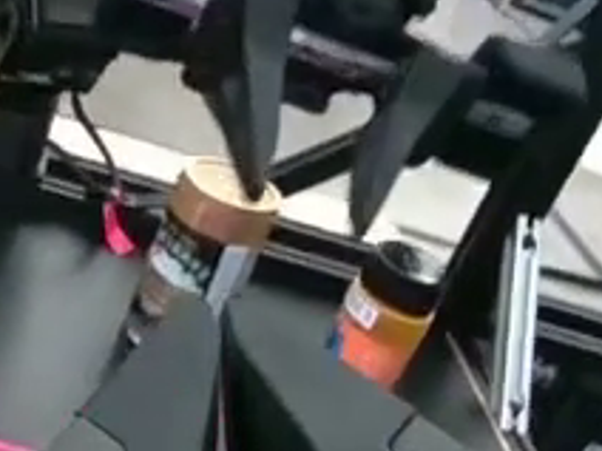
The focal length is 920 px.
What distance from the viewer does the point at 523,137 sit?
1.293 feet

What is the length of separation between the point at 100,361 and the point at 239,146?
0.232 metres

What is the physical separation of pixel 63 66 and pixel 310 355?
52.1cm

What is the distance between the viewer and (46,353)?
50.1cm

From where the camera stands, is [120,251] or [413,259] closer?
[413,259]

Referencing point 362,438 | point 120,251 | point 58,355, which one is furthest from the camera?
point 120,251

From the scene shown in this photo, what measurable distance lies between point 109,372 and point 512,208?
0.337 meters

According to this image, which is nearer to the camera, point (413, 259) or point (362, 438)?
point (362, 438)

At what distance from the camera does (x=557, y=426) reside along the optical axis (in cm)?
78.7

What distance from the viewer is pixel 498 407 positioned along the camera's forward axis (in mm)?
652

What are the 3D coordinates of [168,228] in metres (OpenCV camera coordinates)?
(-0.076, 0.002, 0.520)

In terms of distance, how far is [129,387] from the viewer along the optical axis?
8.0 cm

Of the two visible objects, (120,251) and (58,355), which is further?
(120,251)

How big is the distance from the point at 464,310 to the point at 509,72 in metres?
0.382

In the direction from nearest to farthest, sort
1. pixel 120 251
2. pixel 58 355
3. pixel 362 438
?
pixel 362 438 < pixel 58 355 < pixel 120 251

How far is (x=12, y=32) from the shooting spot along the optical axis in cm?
56.6

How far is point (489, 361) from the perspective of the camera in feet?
2.264

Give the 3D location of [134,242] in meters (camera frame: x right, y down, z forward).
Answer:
(-0.119, 0.012, 0.645)

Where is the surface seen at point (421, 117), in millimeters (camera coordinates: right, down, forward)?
(42, -40, 348)

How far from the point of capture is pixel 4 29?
1.874 feet

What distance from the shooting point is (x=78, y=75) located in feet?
1.934

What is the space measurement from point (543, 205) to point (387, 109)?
38.1cm

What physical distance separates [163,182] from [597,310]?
1.305 ft
